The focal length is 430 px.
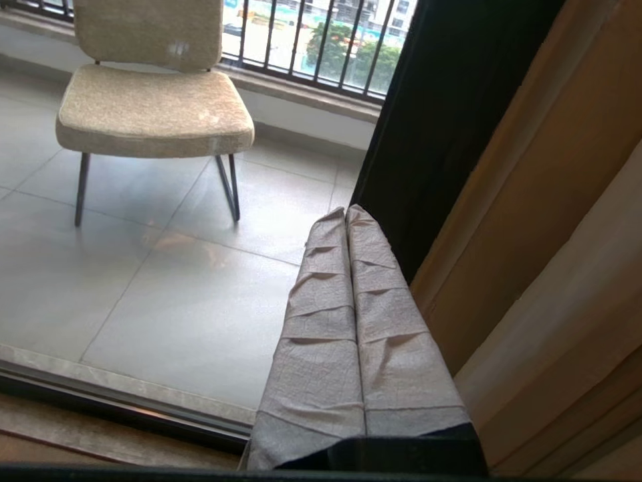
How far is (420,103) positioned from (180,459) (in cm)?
104.0

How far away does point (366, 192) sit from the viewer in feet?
1.913

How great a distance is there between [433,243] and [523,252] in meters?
0.146

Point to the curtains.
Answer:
(601,221)

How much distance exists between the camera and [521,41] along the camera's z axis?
1.437ft

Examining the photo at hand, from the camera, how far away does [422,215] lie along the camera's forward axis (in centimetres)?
58.2

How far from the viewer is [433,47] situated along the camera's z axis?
461mm

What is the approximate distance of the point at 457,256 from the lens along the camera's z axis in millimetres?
509

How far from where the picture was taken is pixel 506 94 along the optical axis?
470mm

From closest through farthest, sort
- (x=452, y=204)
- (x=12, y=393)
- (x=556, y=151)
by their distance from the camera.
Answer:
(x=556, y=151) → (x=452, y=204) → (x=12, y=393)

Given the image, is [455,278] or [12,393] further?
[12,393]

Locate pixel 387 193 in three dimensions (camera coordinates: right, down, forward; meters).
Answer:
(0.088, -0.061, 0.576)

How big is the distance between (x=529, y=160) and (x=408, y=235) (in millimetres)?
212

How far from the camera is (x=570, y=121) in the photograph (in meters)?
0.388

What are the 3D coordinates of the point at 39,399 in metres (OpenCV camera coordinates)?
(-0.732, 0.414, 1.103)

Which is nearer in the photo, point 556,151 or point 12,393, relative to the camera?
point 556,151

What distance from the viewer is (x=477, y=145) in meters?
0.509

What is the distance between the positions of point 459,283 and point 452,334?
82 mm
